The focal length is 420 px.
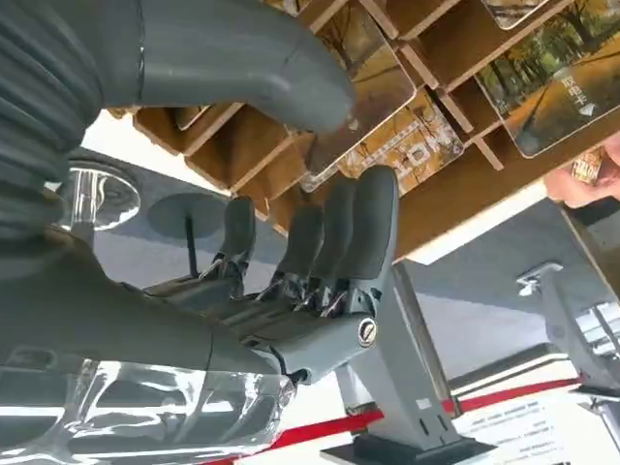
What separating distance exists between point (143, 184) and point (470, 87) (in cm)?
137.5

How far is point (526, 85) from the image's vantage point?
0.525 feet

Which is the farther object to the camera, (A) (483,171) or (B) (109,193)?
(B) (109,193)

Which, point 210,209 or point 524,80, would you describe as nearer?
point 524,80

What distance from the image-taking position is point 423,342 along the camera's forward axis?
5.884 feet

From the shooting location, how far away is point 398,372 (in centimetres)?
123.3

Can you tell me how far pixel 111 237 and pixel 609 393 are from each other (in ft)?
10.15

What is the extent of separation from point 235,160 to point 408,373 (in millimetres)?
1191

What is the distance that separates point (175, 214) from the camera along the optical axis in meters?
1.55

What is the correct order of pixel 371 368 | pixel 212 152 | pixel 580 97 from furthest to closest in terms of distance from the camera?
1. pixel 371 368
2. pixel 212 152
3. pixel 580 97

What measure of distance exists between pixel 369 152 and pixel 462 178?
0.162 ft

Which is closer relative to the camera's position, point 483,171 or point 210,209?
point 483,171

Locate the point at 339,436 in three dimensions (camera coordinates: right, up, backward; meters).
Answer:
(0.094, -0.639, -1.298)

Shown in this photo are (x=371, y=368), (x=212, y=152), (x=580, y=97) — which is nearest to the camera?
(x=580, y=97)

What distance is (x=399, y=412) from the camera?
1.15m

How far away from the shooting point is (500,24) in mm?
130

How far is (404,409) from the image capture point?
1.15m

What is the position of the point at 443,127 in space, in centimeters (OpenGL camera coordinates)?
(5.7, 4.5, -17.4)

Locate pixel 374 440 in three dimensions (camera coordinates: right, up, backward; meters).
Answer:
(0.188, -0.603, -1.191)

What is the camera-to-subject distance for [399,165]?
186 millimetres

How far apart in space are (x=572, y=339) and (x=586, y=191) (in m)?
3.12

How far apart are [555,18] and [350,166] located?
0.332 ft

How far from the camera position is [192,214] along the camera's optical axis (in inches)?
61.97
